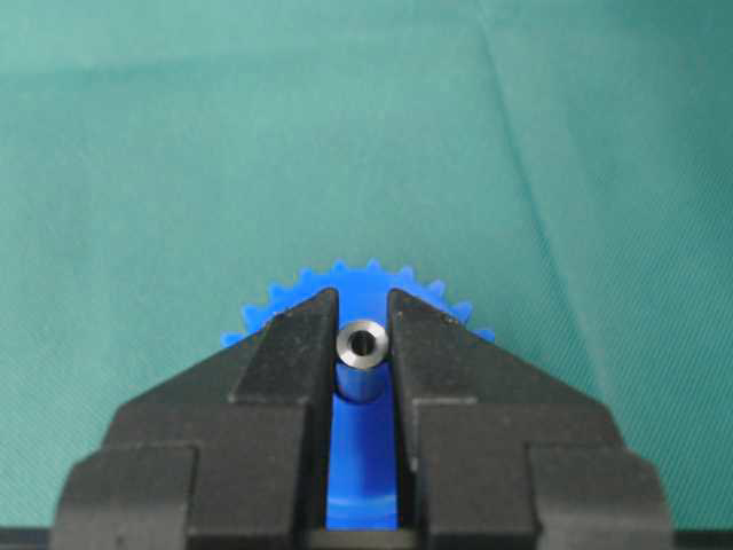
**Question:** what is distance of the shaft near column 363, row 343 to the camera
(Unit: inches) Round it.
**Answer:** 6 inches

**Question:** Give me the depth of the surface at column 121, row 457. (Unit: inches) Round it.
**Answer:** 3 inches

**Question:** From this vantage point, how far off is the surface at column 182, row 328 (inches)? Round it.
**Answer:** 9 inches

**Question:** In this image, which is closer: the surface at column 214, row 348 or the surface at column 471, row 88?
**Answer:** the surface at column 214, row 348

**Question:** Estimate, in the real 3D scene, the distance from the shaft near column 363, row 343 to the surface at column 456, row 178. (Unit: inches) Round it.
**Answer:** 5 inches

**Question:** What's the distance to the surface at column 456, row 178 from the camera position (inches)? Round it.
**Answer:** 10 inches

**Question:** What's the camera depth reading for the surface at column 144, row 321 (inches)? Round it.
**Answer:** 9 inches

